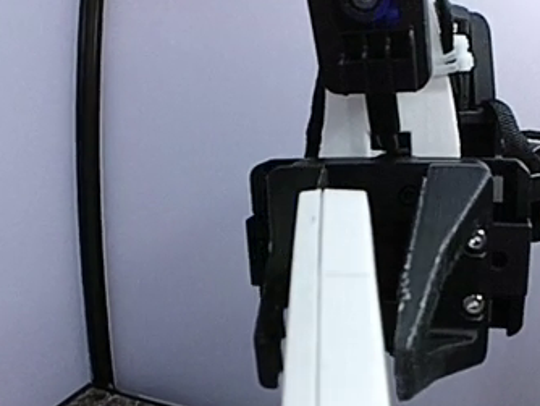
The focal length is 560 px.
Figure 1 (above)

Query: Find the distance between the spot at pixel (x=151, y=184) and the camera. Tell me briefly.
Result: Depth: 89.0 centimetres.
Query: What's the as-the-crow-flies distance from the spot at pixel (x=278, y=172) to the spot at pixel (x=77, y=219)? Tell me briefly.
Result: ~80.4 centimetres
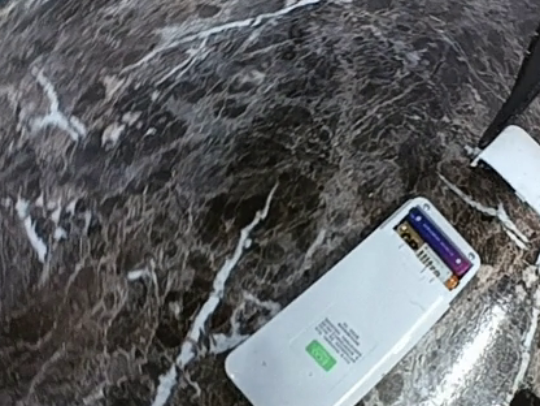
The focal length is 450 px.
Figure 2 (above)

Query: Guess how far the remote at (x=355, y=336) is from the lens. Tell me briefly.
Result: Looks like 19.4 centimetres.
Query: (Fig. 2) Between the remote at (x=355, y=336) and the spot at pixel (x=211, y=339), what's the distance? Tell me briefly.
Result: The distance is about 6.7 centimetres.
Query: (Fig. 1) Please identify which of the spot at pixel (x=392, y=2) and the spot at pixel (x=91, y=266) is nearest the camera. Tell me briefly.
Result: The spot at pixel (x=392, y=2) sits closer.
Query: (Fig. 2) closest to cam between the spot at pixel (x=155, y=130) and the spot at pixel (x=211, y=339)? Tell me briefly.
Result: Pretty sure it's the spot at pixel (x=211, y=339).
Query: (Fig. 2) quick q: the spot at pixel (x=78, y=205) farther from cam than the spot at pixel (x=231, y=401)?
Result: Yes.
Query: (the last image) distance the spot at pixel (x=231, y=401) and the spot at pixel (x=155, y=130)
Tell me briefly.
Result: roughly 15.0 centimetres
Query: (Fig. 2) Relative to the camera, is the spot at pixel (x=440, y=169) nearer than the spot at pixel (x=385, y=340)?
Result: No.
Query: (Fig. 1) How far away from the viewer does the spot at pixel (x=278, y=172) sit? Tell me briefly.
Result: Estimated at 18.2 centimetres.
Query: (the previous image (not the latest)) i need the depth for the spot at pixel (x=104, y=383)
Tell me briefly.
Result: That's 96.3 centimetres.
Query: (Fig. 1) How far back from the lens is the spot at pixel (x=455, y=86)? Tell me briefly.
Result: Close to 24.4 centimetres.
